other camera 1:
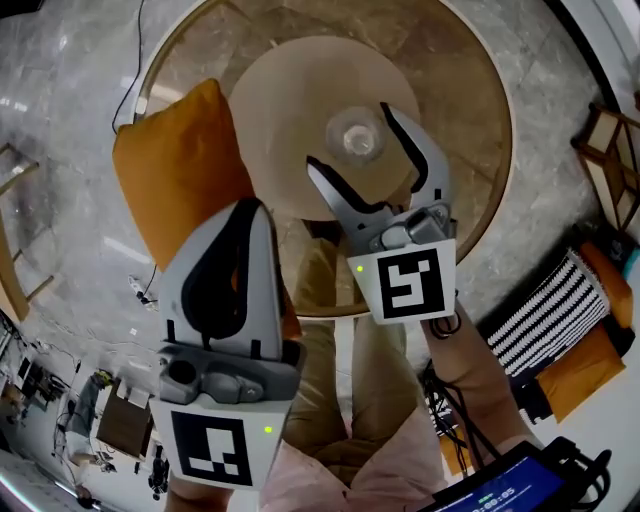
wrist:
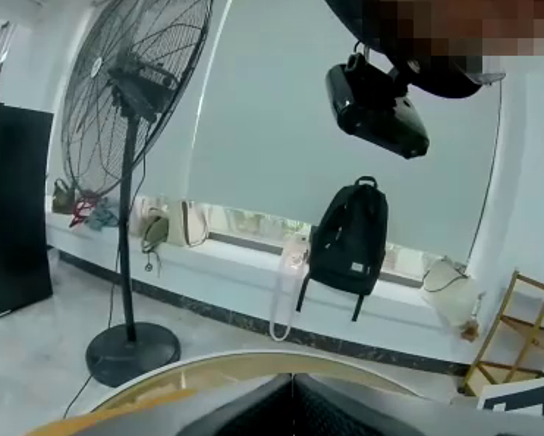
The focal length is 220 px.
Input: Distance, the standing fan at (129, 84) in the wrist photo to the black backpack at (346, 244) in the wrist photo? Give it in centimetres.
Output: 95.0 centimeters.
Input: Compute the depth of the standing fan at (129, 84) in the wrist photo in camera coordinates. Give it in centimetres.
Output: 54.5 centimeters.
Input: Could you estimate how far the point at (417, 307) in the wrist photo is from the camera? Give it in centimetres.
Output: 81.8 centimeters.
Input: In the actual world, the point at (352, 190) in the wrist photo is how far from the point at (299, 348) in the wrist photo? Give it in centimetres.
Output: 80.2 centimeters.
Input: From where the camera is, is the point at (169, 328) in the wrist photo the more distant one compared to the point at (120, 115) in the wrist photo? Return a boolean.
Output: True
